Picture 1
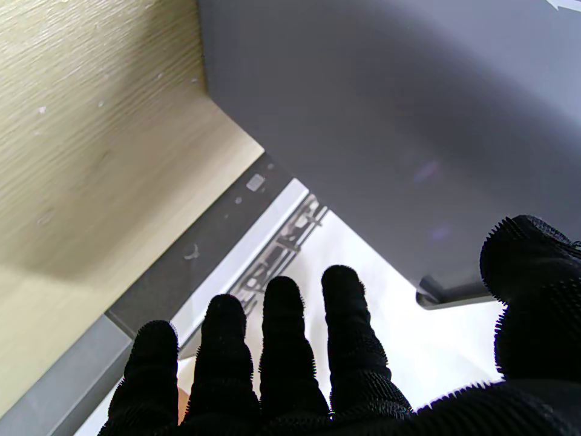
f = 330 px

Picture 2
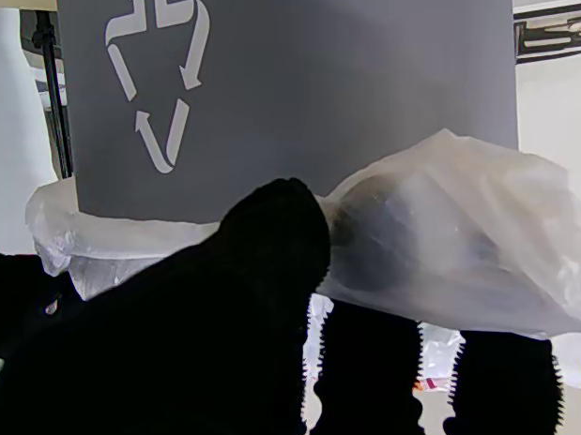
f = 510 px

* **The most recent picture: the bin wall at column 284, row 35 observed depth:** 16.7 cm
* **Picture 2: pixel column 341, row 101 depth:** 16.6 cm
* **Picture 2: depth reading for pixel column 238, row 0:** 16.9 cm
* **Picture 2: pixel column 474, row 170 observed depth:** 11.4 cm
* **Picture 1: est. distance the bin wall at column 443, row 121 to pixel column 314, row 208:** 35.1 cm
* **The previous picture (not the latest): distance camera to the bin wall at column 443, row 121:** 14.8 cm
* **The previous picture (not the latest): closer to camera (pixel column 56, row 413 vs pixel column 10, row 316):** pixel column 10, row 316
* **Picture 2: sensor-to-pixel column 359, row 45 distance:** 16.5 cm
